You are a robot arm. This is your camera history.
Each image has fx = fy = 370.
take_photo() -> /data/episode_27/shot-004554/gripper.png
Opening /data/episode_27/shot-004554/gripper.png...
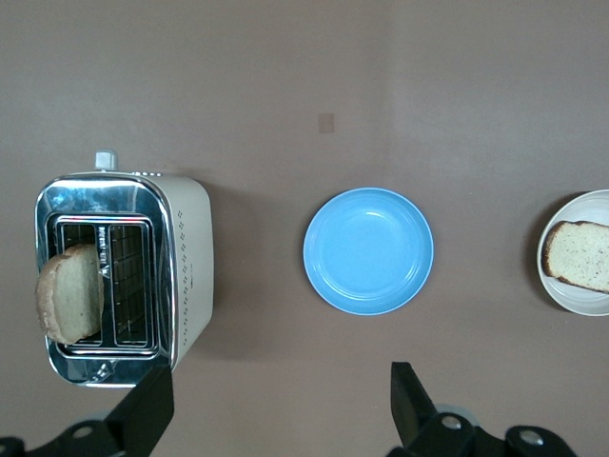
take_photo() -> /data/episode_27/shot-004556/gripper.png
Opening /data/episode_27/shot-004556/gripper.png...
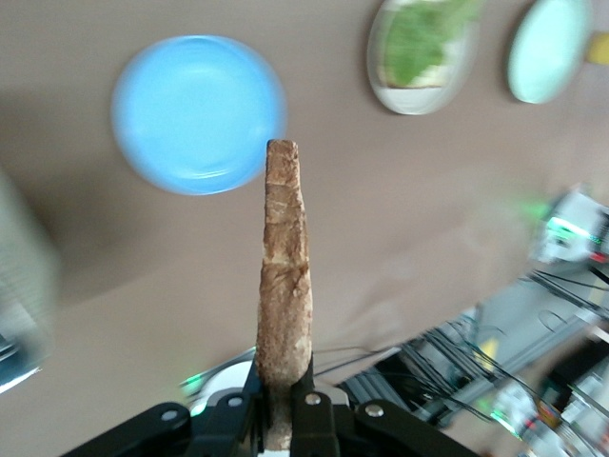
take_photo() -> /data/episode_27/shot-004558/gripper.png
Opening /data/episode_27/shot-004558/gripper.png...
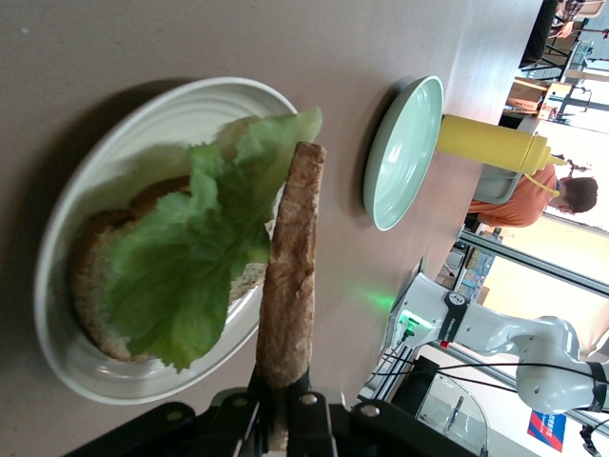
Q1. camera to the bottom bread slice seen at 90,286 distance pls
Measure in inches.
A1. 6.7 inches

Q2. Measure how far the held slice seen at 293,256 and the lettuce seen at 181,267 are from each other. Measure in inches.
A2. 2.9 inches

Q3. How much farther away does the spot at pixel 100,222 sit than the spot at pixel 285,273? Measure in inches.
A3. 1.5 inches

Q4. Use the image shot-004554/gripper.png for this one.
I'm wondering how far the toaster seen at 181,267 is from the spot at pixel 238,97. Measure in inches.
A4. 11.0 inches

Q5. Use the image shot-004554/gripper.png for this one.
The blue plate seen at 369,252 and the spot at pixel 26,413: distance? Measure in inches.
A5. 25.4 inches

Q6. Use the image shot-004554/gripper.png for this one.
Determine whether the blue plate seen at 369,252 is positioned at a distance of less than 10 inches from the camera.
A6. no

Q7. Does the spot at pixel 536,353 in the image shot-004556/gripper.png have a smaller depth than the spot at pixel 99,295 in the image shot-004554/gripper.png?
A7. no

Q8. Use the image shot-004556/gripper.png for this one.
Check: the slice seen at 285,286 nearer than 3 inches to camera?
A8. no

